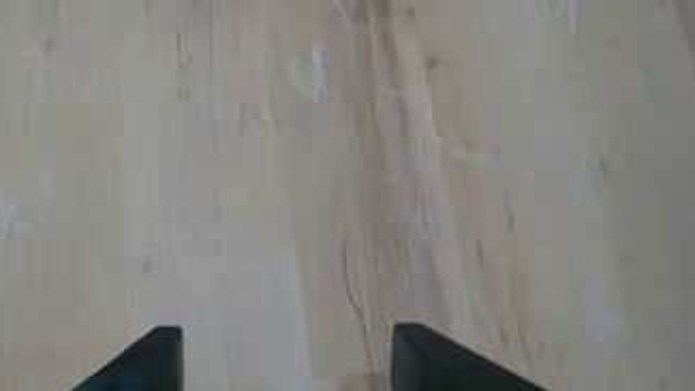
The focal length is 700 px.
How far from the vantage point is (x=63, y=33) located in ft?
0.590

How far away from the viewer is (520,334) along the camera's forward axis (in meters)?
0.186

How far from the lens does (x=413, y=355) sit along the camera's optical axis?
0.319 ft

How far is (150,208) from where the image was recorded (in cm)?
16.9

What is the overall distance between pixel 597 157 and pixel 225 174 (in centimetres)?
10.8

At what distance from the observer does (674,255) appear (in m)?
0.208

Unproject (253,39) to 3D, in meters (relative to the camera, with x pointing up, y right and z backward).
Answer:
(0.043, -0.027, -0.196)

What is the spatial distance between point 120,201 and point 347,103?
68 mm

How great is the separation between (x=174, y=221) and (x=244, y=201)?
1.9 centimetres

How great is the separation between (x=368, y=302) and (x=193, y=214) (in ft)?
0.162

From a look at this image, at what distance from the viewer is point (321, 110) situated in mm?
194

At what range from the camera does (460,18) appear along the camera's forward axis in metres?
0.219

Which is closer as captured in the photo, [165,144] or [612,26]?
[165,144]

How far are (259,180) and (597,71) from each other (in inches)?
4.36

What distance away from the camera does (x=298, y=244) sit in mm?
177

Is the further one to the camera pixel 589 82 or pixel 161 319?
pixel 589 82

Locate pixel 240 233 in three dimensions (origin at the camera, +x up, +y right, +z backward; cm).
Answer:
(-1.0, -2.7, -17.3)

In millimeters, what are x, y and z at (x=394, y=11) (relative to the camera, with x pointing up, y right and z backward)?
(53, 13, -213)

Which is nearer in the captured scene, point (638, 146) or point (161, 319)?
point (161, 319)

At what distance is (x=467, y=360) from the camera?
9.4 cm

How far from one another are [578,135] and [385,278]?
0.075 metres
